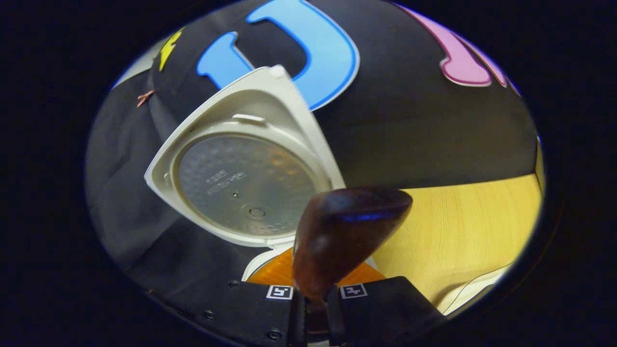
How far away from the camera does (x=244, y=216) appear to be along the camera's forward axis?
0.197 m

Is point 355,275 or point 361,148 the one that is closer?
point 355,275

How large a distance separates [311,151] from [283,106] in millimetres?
51

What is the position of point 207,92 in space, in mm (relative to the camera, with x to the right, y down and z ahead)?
(-182, -171, 187)

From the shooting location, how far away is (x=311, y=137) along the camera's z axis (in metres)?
0.113

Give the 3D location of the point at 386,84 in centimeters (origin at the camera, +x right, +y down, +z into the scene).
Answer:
(11.1, -15.5, 16.6)

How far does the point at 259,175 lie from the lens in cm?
15.3

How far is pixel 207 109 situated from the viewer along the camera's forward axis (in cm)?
9.1

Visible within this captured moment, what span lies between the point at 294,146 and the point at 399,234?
34.2cm

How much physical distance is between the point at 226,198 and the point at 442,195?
495mm

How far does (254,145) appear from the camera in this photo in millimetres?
130

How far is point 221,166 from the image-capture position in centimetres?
14.4

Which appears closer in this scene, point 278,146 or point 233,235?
point 278,146

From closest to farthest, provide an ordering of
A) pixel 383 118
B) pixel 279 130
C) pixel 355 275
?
pixel 355 275
pixel 279 130
pixel 383 118

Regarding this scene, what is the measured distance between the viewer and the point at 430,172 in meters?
0.290

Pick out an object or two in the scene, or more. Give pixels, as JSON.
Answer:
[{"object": "pale wooden tabletop", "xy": [462, 227]}]

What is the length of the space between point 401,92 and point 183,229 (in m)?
0.757

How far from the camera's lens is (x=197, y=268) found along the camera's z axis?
48.7 cm
